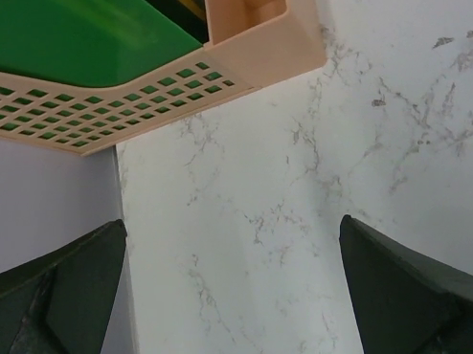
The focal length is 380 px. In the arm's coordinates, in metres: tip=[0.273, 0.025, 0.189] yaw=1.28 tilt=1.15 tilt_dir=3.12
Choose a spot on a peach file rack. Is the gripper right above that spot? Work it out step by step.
Peach file rack: at (264, 33)
Going straight down, the gripper lands at: (348, 240)
Gap right in the image ≈ -0.028 m
Gap up in the image ≈ 0.145 m
Image right, in the arm's axes = (cos(yaw), sin(yaw)) = (cos(1.28), sin(1.28)) = (0.287, 0.958)
Image up, in the arm's axes = (-sin(yaw), cos(yaw)) = (-0.958, 0.287)
Move = gap right × image right + gap up × image up = -0.028 × (0.287, 0.958) + 0.145 × (-0.958, 0.287) = (-0.147, 0.015) m
Goal = tip + move = (0.273, 0.025) + (-0.147, 0.015) = (0.126, 0.040) m
Distance to move = √((-0.147)² + 0.015²) = 0.148 m
Lined up (within 0.02 m)? 0.148 ≥ 0.02, so no
